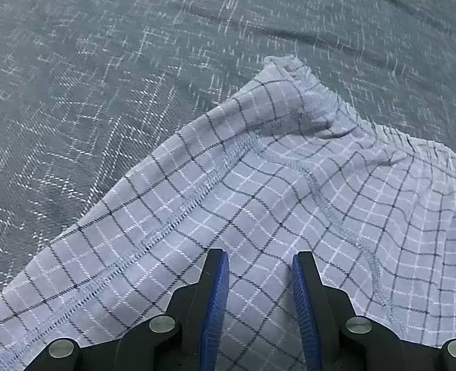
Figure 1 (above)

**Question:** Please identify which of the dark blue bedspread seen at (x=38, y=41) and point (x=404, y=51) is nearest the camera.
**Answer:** The dark blue bedspread seen at (x=38, y=41), by the look of it.

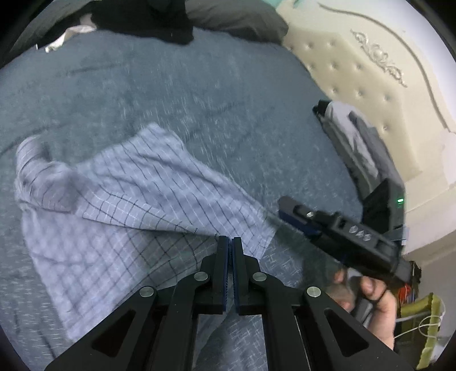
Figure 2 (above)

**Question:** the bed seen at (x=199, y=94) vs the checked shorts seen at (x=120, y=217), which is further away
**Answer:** The farther one is the bed.

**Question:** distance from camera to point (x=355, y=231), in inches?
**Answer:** 4.6 in.

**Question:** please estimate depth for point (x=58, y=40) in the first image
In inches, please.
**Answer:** 7.2 in or so.

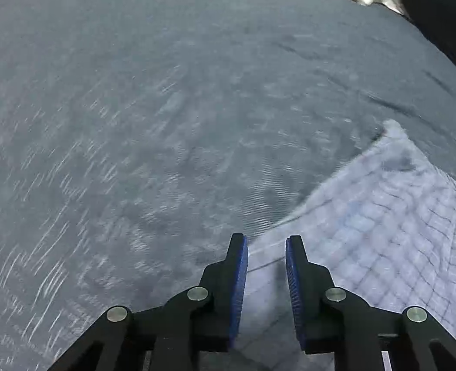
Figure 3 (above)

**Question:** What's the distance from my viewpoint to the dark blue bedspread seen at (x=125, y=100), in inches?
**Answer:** Roughly 7.3 in.

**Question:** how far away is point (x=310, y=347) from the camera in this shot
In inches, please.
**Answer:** Roughly 2.6 in from the viewpoint.

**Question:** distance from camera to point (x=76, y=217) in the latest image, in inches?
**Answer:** About 5.5 in.

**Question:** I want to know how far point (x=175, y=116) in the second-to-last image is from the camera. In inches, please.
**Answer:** Roughly 9.9 in from the viewpoint.

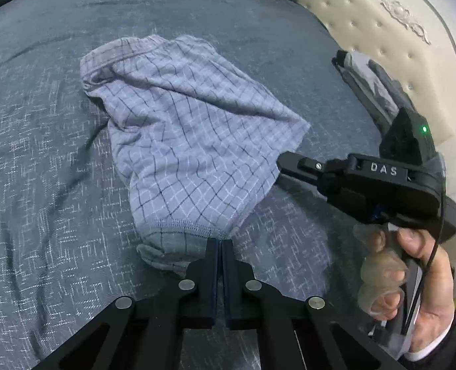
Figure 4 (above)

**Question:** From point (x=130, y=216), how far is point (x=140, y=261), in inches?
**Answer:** The distance is about 1.4 in.

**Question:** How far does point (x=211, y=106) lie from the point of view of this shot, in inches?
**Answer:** I'd say 7.9 in.

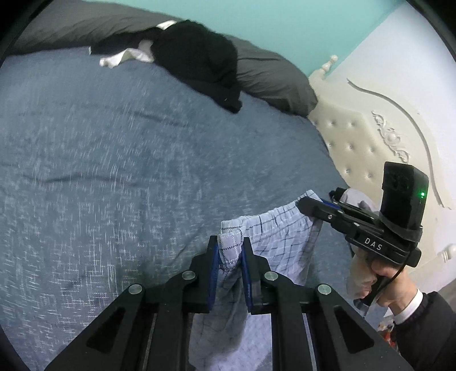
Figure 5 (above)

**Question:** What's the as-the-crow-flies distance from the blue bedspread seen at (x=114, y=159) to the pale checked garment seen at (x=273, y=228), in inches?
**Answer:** Just about 9.9 in.

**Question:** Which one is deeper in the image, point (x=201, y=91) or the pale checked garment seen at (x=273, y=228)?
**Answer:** Probably point (x=201, y=91).

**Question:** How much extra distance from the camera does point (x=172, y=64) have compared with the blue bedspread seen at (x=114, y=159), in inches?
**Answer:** Just about 9.7 in.

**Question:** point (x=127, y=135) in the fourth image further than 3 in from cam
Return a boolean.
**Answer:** True

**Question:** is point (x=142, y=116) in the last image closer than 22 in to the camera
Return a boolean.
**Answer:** True

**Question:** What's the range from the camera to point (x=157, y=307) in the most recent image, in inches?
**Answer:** The depth is 2.4 in.

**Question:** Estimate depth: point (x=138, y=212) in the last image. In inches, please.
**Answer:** That's 8.6 in.

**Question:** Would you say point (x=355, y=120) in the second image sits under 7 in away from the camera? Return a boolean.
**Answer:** False

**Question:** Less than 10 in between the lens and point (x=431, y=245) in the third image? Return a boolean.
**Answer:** True

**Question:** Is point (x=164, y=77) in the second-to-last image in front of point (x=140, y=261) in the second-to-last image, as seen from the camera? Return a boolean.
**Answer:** False

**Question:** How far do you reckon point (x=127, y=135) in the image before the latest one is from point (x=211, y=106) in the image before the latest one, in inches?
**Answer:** ~3.6 in

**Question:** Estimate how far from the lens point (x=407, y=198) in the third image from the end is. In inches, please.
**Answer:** It's about 7.0 in away.

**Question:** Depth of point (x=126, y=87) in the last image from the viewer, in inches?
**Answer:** I'd estimate 12.8 in.

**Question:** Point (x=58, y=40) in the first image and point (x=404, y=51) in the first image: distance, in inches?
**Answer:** Best guess: 11.4 in.

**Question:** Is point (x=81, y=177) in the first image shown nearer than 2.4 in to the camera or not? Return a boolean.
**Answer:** False

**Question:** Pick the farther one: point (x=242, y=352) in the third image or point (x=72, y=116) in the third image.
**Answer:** Point (x=72, y=116) in the third image lies farther out.

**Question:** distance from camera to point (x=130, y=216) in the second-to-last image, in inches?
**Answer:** 5.7 in or so.

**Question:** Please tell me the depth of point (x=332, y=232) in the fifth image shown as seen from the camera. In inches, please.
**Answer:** The depth is 19.2 in.

